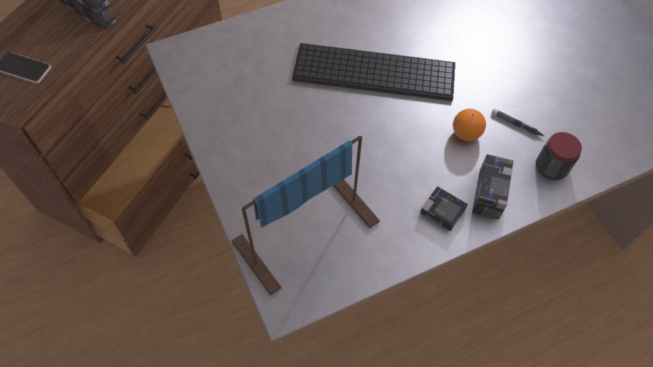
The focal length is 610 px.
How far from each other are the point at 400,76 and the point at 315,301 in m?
0.665

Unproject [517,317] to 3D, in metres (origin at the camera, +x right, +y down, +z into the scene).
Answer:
(0.659, 0.465, 2.098)

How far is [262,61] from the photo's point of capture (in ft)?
5.494

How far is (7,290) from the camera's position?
212.8 centimetres

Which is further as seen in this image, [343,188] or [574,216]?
[574,216]

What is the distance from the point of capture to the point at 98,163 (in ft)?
6.500

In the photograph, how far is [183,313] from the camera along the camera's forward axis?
2093 mm

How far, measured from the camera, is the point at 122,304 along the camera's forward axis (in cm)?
210.6

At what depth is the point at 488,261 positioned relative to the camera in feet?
7.234

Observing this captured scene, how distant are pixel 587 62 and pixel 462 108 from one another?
1.316 ft

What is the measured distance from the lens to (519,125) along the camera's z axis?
1.560 metres

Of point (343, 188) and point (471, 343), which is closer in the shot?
point (343, 188)

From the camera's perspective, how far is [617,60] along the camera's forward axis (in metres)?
1.692

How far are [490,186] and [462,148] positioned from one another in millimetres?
171

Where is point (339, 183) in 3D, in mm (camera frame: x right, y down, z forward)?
(33, 1, 1465)

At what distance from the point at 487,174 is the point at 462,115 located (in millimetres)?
177

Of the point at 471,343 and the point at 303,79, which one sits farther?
the point at 471,343
